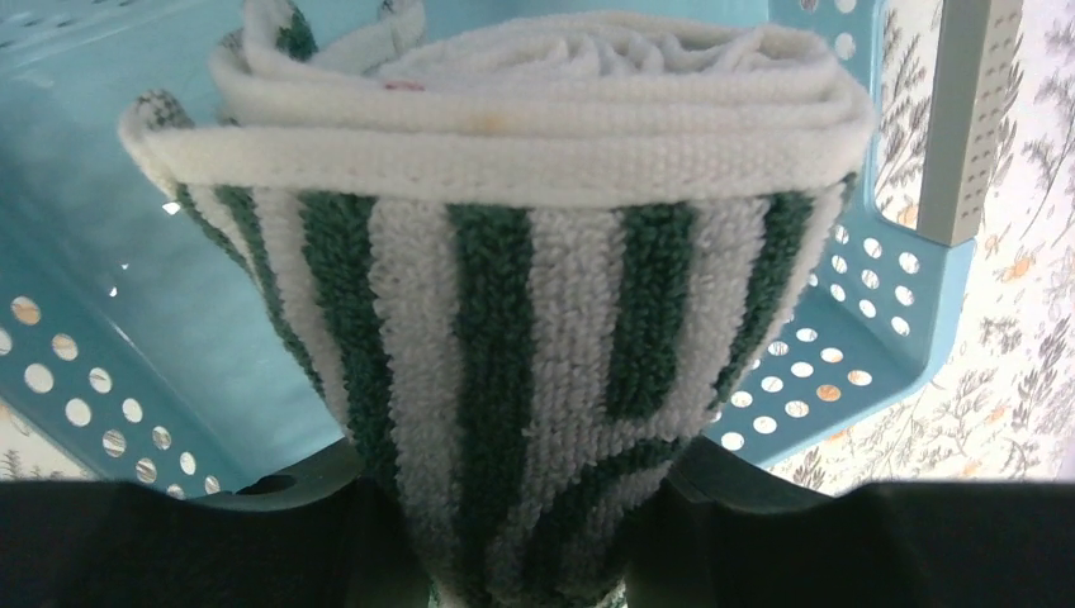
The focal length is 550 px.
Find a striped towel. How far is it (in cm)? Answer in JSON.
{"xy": [520, 205], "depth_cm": 5.5}
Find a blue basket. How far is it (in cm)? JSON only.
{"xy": [151, 374], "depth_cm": 20.0}
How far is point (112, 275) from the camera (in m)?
0.184
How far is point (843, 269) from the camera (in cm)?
22.7
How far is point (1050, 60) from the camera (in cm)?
26.6
